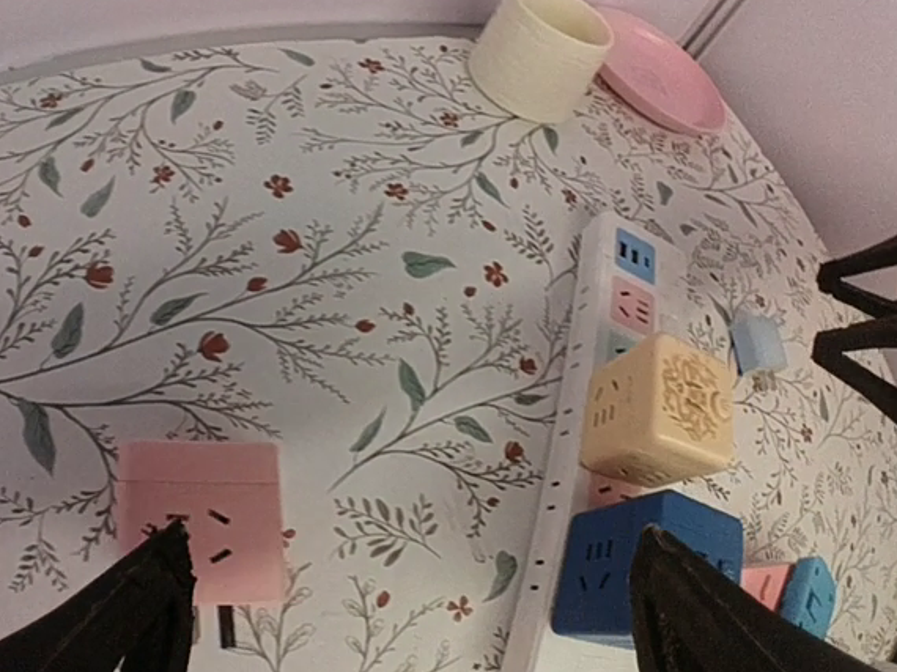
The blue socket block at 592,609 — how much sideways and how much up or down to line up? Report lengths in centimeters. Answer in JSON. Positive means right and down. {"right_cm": 7.3, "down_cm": 10.7}
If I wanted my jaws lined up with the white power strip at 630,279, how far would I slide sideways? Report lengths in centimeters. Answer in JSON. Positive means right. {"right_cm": 13.8}
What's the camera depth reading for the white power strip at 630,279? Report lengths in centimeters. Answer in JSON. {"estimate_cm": 32.2}
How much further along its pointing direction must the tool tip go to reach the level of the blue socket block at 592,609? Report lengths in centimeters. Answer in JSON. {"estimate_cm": 4.9}
